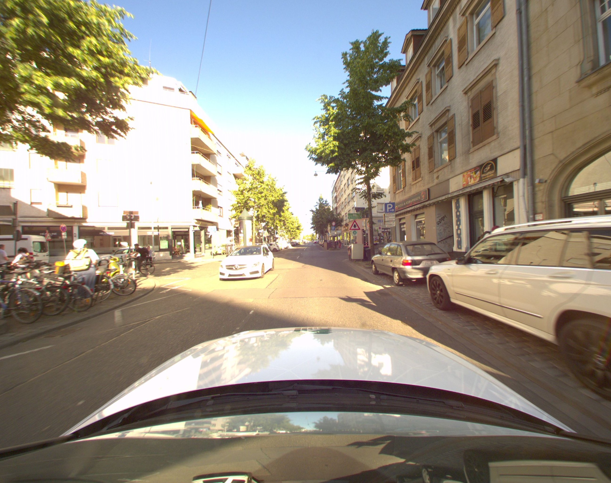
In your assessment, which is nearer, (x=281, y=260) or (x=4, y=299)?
(x=4, y=299)

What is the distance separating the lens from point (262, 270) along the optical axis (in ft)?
32.1

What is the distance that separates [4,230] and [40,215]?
258 centimetres

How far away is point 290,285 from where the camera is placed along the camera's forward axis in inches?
309

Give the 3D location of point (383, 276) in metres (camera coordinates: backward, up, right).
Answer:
(-9.11, -1.45, 2.92)

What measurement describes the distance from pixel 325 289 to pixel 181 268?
12112mm

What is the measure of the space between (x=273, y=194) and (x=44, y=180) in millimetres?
19994

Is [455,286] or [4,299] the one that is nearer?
[455,286]

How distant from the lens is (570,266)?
95.7 inches

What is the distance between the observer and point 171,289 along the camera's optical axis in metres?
7.99

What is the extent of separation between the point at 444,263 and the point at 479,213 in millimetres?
6958

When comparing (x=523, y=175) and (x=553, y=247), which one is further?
(x=523, y=175)

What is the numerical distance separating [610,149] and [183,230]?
89.9 feet

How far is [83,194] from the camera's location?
2090 cm

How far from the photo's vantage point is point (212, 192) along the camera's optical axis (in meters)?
26.9

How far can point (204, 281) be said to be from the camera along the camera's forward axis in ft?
31.4

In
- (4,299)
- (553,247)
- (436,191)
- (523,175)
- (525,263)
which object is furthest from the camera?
(436,191)

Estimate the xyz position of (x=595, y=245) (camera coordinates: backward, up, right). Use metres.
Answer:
(-2.19, -0.05, 2.74)

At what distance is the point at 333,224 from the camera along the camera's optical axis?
35263 mm

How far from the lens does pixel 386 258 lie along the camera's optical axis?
8257mm

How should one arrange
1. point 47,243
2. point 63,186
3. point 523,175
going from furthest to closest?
point 63,186 → point 47,243 → point 523,175

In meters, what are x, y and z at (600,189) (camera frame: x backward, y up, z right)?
(-5.86, 1.27, 7.45)

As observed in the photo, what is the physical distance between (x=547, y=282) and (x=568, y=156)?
6204mm
